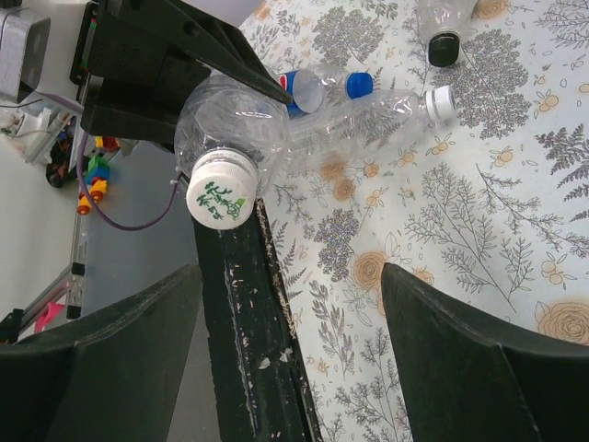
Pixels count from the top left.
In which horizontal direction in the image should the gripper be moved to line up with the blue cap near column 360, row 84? Right
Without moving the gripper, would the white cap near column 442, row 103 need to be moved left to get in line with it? Yes
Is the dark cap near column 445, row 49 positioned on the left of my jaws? No
